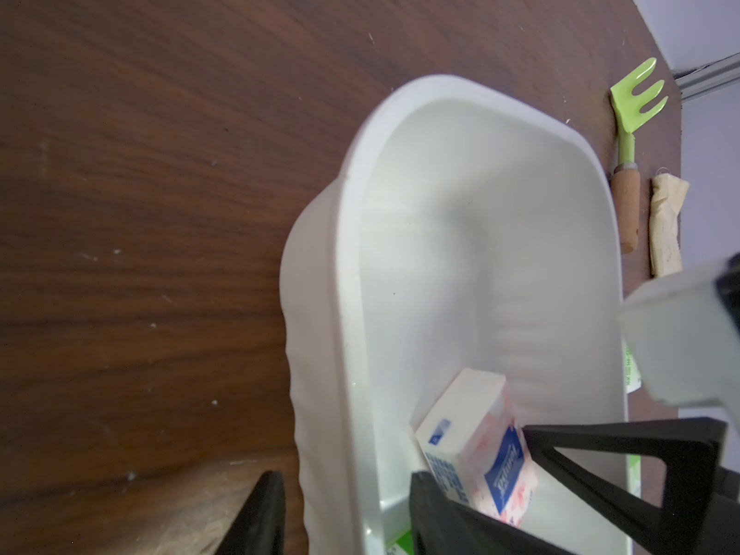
Prompt: Which one is more in the foreground, the spot at (475, 142) or the box at pixel (353, 239)?
Response: the box at pixel (353, 239)

Prompt: Estimate the distance between the camera and the spot at (276, 120). (Unit: cm) A rough figure will do.
Response: roughly 13 centimeters

Prompt: Does the spot at (302, 405) fall at a range of less than 20 centimeters from the camera? Return a boolean.
Response: true

Prompt: Could you estimate how far the spot at (181, 234) is from the camera (cm)? A rough figure will do.
Response: roughly 10 centimeters

Prompt: the depth at the spot at (144, 484) (cm)? A rough figure will do.
Response: roughly 9 centimeters

Prompt: Find the depth of the spot at (150, 354). (Unit: cm) A rough figure will do.
Response: roughly 9 centimeters

Prompt: Let me know whether the spot at (223, 348) is farther from the camera than 5 centimeters. Return a boolean.
Response: true

